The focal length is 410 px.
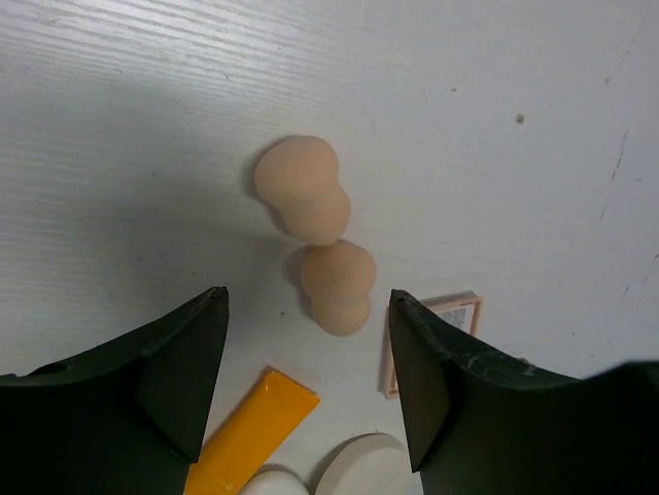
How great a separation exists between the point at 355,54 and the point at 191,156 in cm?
9.3

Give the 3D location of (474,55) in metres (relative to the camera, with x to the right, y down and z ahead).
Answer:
(0.083, -0.107, 0.218)

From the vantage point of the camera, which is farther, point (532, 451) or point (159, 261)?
point (159, 261)

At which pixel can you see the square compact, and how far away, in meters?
[438, 321], 0.107 meters

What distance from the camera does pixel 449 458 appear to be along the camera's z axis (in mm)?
79

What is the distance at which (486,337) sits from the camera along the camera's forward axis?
313mm

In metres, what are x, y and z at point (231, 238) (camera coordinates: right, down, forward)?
(-0.046, -0.006, 0.206)

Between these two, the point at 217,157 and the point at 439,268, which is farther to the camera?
the point at 439,268

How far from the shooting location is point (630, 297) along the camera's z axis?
371 mm

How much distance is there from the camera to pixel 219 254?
207 mm

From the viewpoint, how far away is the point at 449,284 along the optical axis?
0.904ft

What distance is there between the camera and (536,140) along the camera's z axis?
0.258m

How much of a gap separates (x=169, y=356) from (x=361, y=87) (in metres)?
0.161

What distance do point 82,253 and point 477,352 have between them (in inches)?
6.78

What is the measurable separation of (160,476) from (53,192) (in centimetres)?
13.4

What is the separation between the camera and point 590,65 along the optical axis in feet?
0.825

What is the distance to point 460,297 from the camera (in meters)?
0.281

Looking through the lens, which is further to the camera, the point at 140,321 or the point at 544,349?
the point at 544,349
